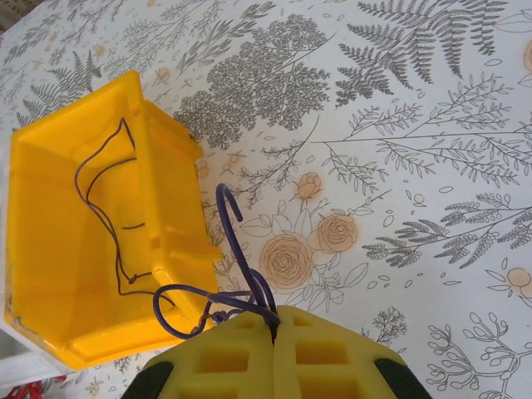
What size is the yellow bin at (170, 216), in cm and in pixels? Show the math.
Actual size ~ 18.4 cm
Edge pixels: (77, 100), (126, 355)
Apparent size = sqrt((126 - 77)**2 + (355 - 100)**2) = 260 px
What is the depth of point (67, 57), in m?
0.382
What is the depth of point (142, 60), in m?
0.332
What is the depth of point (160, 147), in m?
0.218
